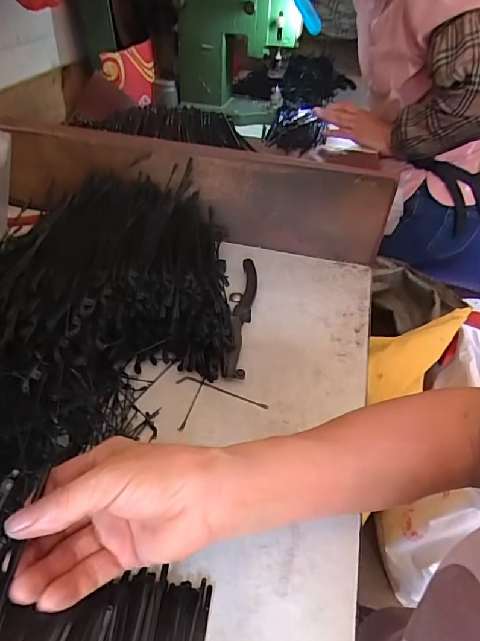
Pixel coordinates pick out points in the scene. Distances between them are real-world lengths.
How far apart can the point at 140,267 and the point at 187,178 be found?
154mm

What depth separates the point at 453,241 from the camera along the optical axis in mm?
895

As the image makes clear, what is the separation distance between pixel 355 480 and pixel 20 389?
0.258 m

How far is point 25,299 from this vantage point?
0.378 metres

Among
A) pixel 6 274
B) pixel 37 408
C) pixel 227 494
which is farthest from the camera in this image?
pixel 6 274

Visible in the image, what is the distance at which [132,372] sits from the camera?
0.410 m

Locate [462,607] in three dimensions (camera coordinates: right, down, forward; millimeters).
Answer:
(104, 134, 207)

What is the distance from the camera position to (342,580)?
11.31 inches

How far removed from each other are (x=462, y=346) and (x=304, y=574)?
690mm

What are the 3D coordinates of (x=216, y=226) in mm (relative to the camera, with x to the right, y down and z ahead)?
(-30, -118, 558)

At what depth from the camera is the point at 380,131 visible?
870mm

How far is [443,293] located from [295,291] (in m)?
0.367

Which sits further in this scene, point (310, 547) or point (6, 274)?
point (6, 274)

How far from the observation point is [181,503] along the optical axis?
238 mm

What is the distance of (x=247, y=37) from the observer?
0.843 meters

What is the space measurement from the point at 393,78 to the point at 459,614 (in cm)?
84.6

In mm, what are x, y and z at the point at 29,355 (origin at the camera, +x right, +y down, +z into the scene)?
(-174, 29, 368)

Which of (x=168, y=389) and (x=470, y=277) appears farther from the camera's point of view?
(x=470, y=277)

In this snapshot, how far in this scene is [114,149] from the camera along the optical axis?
21.16 inches

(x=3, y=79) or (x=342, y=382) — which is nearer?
(x=342, y=382)

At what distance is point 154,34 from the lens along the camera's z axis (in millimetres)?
831

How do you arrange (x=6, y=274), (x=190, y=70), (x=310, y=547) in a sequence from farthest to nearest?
(x=190, y=70), (x=6, y=274), (x=310, y=547)

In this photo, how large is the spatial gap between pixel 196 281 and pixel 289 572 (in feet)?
0.835
